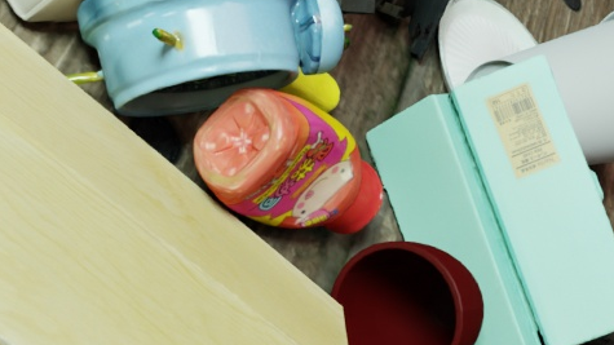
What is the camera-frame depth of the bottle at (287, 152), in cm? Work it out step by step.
Opposite edges: (197, 170), (375, 171)
True size across the view ≈ 10.2 cm
Apparent size = sqrt((375 - 197)^2 + (171 - 170)^2) = 178 px
Focal length ≈ 1190 px
Distance = focal length * true size / apparent size = 1190 * 10.2 / 178 = 68.2 cm
